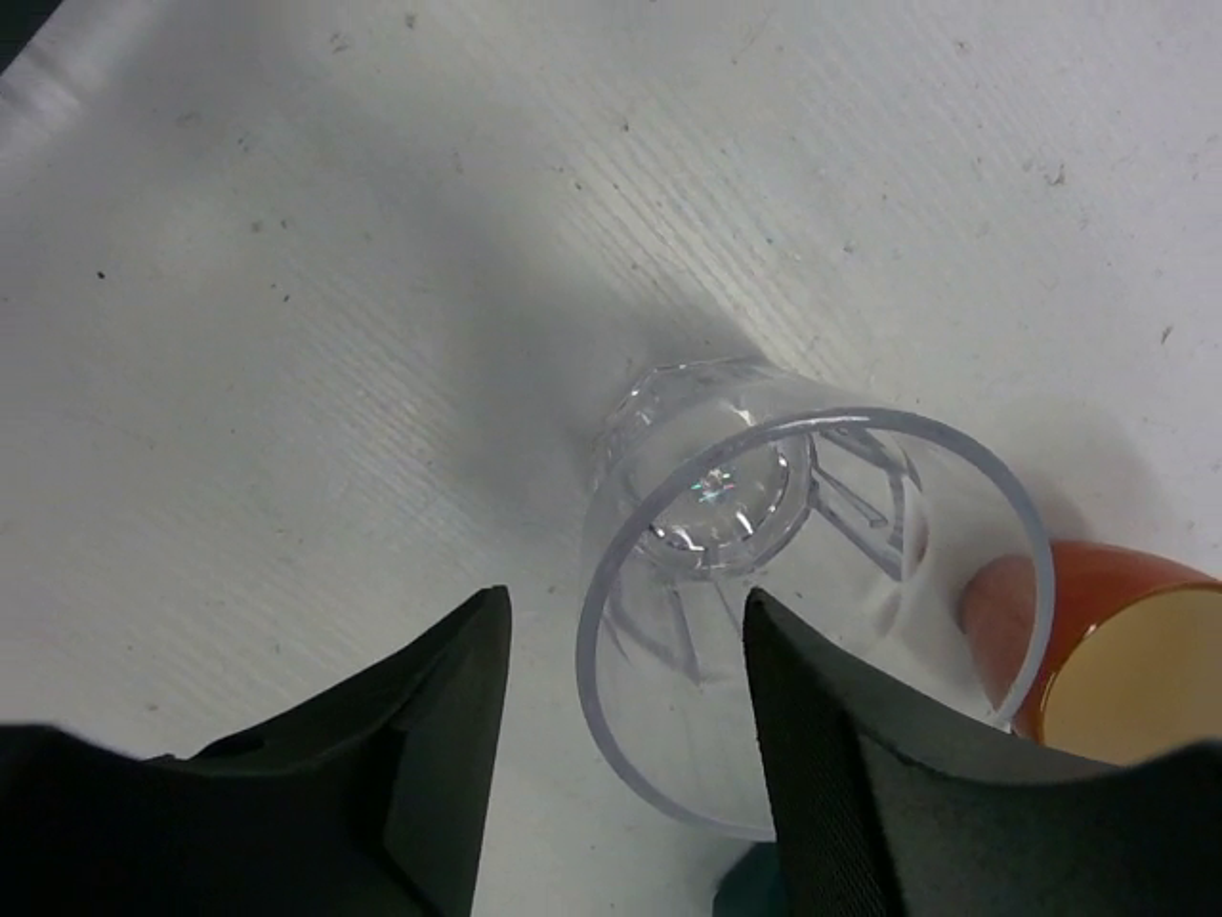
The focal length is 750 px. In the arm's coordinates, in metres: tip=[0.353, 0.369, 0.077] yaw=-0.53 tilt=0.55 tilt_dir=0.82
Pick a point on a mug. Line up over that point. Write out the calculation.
Mug: at (1127, 688)
Spot straight below the gripper: (593, 468)
Gap right in the image ~ 0.130 m
Gap up in the image ~ -0.048 m
Image right, in the arm's axes = (cos(yaw), sin(yaw)) = (cos(-0.53), sin(-0.53)) = (0.863, -0.506)
Image up, in the arm's axes = (-sin(yaw), cos(yaw)) = (0.506, 0.863)
Move = gap right * image right + gap up * image up = 0.130 * (0.863, -0.506) + (-0.048) * (0.506, 0.863) = (0.088, -0.107) m
New position = tip + move = (0.353, 0.369) + (0.088, -0.107) = (0.441, 0.262) m
Length of the move = sqrt(0.088**2 + (-0.107)**2) = 0.139 m
Lined up before the move (within 0.02 m)? 0.139 >= 0.02, so no
